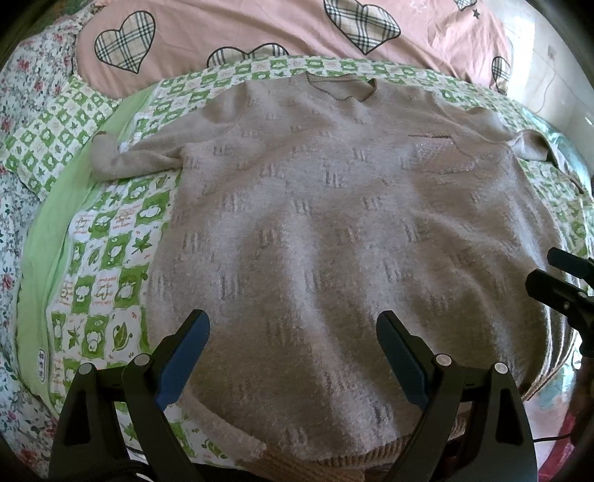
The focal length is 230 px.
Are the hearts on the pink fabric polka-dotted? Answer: No, the hearts on the pink fabric have a plaid pattern.
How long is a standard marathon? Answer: A standard marathon is about 42.2 kilometres long.
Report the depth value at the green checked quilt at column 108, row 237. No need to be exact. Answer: 8 inches
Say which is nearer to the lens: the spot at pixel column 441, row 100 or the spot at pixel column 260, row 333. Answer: the spot at pixel column 260, row 333
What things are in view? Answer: A knit sweater, green and white patterned fabric, pink fabric with hearts, floral fabric and black grippers are in view.
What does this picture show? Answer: A greyish-brown knit sweater is spread out on green and white patterned fabric, with black gripper jaws reaching in from the edges.
